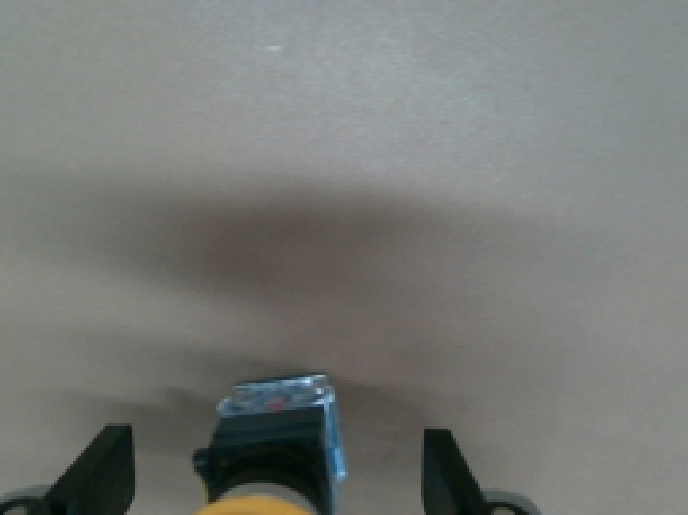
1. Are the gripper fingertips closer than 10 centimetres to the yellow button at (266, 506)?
yes
